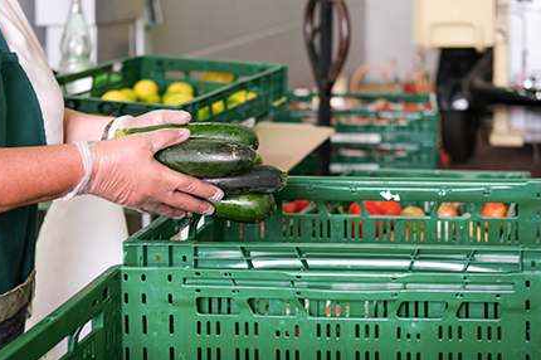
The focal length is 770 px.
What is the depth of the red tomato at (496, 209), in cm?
212.7
